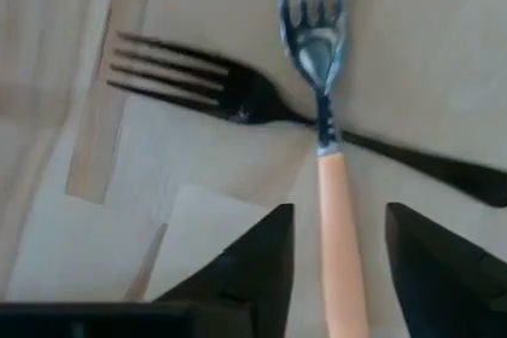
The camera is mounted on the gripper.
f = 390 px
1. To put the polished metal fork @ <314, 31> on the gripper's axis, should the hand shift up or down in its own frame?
Up
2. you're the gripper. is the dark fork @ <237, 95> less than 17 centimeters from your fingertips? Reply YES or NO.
YES
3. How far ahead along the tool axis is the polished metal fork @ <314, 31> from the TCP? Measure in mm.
Roughly 56 millimeters
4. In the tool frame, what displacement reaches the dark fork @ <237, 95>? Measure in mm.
Left: 38 millimeters, up: 25 millimeters, forward: 55 millimeters
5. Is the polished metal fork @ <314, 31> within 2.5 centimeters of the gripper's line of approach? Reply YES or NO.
NO
